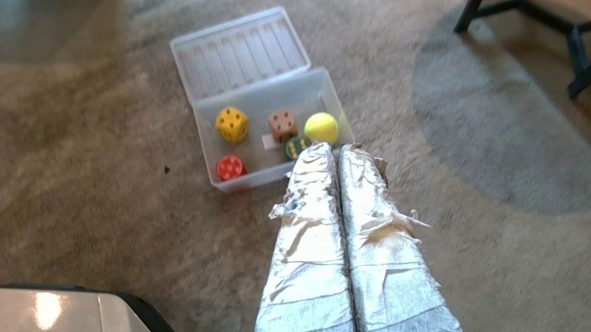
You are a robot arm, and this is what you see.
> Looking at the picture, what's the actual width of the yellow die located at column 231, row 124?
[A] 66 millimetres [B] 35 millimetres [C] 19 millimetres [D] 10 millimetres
A
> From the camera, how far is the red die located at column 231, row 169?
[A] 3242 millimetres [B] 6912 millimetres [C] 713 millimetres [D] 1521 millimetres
C
